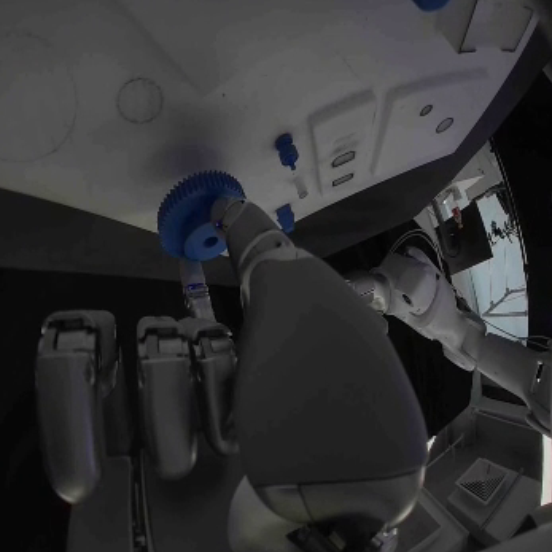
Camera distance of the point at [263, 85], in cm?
10.1 centimeters

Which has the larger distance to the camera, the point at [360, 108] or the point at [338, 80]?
the point at [360, 108]

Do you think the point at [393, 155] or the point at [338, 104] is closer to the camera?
the point at [338, 104]

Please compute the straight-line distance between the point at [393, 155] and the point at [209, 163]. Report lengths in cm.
19.2 centimeters

